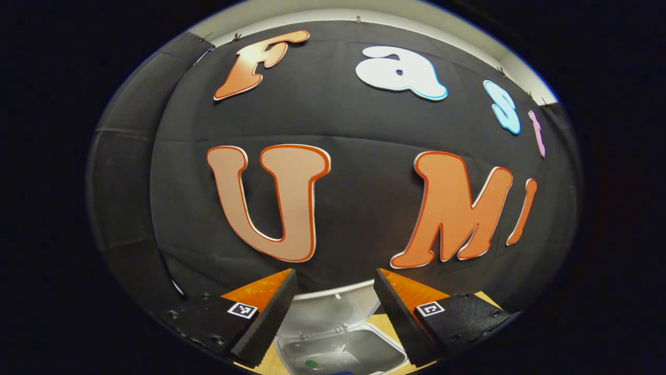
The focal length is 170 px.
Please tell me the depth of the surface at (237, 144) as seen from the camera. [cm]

35.9 cm

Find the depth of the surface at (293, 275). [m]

0.144 m

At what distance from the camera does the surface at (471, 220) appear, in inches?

13.6 in

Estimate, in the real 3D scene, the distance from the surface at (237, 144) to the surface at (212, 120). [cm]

15.9 cm

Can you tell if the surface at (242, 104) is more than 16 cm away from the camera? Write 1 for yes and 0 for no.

1

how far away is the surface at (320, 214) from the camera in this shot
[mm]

375 mm

